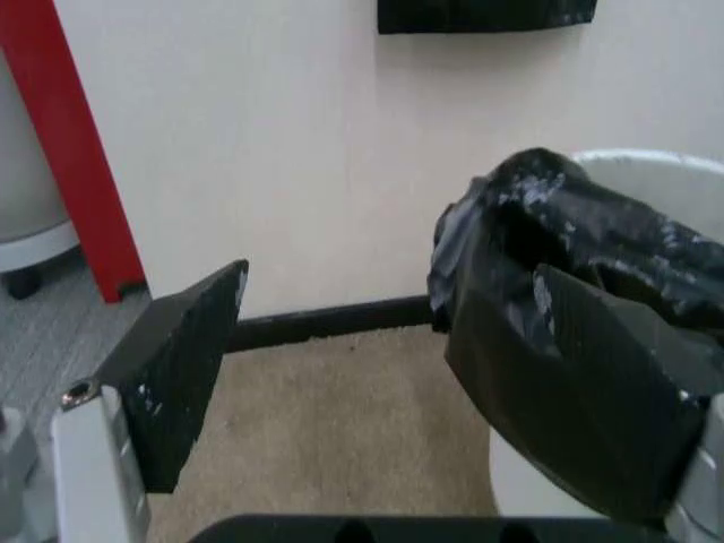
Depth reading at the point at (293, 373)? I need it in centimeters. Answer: 65.7
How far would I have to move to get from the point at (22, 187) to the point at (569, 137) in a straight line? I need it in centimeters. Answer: 102.1
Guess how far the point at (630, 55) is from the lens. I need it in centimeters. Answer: 54.0
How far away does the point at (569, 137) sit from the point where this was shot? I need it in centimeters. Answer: 59.3
